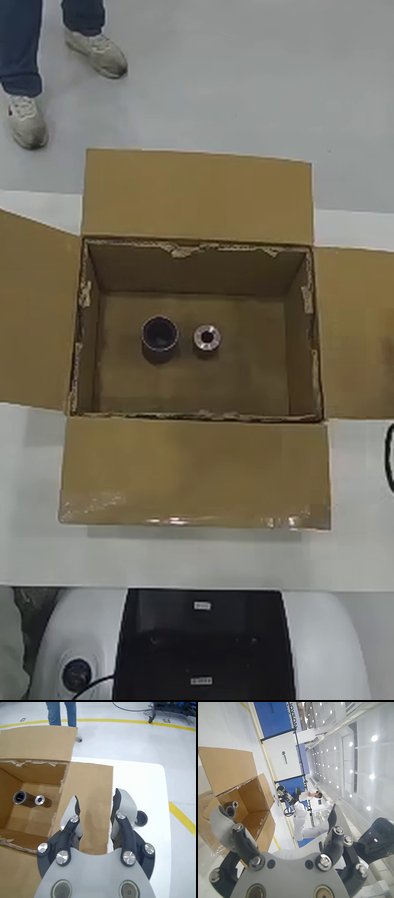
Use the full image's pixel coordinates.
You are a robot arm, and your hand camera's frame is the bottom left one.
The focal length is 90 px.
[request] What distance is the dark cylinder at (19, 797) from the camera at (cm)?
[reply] 32.8 centimetres
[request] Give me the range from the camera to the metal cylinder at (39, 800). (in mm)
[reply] 330 millimetres
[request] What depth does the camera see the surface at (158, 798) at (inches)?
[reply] 13.8 inches
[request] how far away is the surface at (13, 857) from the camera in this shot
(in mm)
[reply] 171 millimetres
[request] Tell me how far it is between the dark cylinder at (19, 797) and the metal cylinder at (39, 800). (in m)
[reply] 0.080 metres
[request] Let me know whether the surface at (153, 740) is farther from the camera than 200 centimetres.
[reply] No
